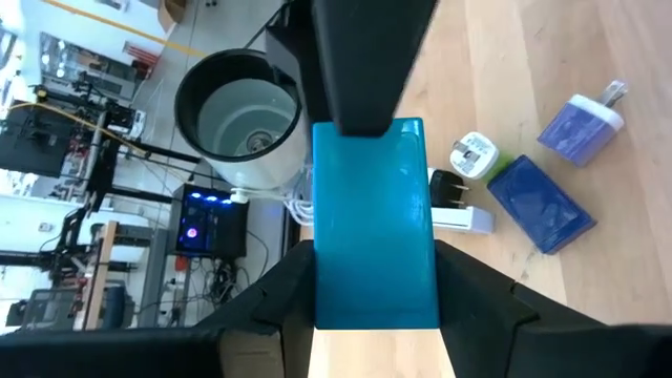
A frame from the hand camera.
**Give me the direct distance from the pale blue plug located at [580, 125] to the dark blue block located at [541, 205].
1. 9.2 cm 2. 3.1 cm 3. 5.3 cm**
3

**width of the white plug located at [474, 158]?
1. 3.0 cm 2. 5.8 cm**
1

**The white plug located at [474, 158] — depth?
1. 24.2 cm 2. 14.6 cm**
1

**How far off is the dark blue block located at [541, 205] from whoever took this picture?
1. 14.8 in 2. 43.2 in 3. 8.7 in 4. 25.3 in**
3

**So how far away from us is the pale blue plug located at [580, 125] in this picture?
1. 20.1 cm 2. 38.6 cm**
1

